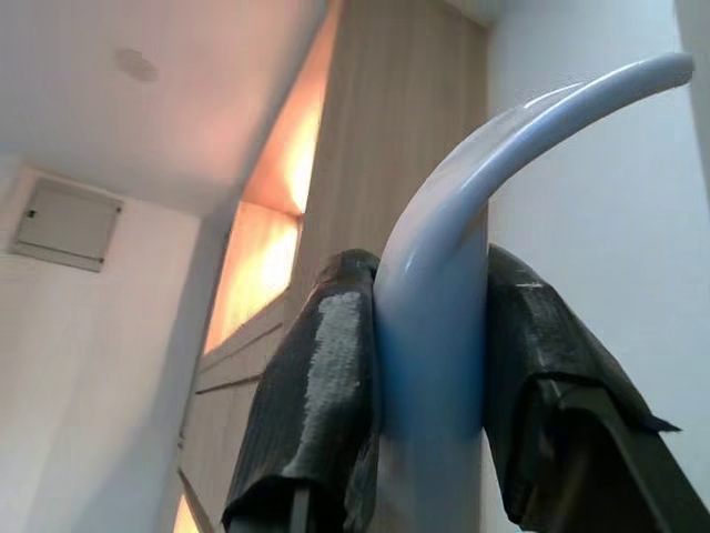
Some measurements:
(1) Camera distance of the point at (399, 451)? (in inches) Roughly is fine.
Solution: 3 inches
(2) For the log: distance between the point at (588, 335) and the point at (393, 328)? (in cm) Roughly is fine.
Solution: 3 centimeters
